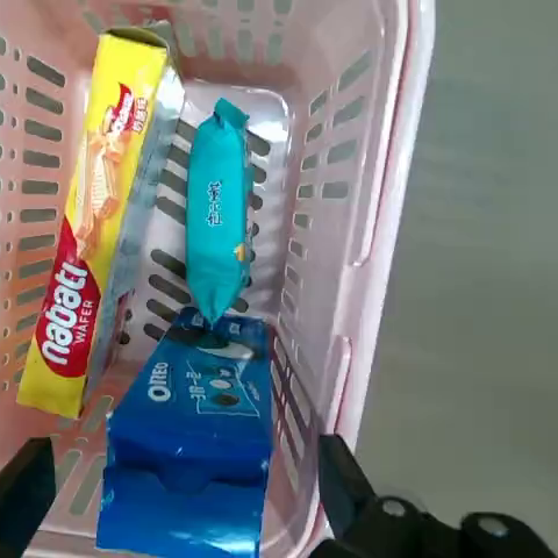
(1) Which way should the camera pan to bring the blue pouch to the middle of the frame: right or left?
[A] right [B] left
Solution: B
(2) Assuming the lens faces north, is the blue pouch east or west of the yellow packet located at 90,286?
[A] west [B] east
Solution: B
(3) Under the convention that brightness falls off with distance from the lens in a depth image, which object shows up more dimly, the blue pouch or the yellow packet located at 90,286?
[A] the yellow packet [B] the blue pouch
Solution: A
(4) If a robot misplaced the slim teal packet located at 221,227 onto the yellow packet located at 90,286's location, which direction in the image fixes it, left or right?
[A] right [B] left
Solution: A
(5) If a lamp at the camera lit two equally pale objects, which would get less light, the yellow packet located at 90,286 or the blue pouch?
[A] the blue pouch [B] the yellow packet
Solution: B
